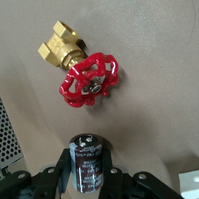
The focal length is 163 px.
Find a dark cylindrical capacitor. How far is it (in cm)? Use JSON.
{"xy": [86, 163], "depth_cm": 13.6}
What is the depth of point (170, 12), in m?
0.126
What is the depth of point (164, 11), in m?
0.128
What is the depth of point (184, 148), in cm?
13.7
